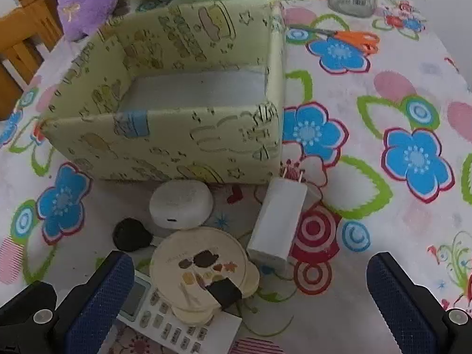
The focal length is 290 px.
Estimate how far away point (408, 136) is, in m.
0.265
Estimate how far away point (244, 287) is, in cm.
19.4
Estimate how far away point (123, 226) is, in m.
0.245
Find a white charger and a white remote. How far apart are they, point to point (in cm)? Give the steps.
White charger: at (271, 240), depth ≈ 18.6 cm
White remote: at (146, 312), depth ≈ 19.0 cm
Difference in the image plane ≈ 11.0 cm
Depth difference = 19.0 − 18.6 = 0.4 cm
Straight-line distance = √(difference in the image plane² + depth difference²) = √(11.0² + 0.4²) = 11.0 cm
